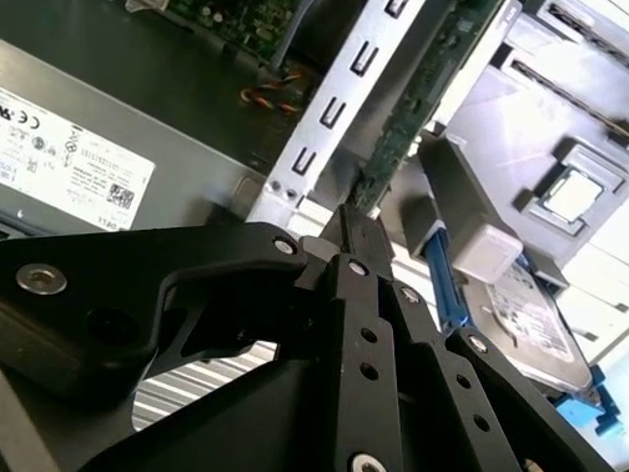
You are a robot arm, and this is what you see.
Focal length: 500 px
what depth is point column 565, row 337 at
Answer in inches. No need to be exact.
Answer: 13 in, roughly.
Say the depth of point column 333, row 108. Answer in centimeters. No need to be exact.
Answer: Around 18 cm.
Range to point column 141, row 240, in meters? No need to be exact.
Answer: I'd say 0.09 m.
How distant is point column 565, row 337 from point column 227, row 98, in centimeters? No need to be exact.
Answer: Close to 27 cm.
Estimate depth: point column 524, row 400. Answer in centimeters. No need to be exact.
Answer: Approximately 10 cm.
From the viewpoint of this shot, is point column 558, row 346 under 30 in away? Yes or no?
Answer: yes
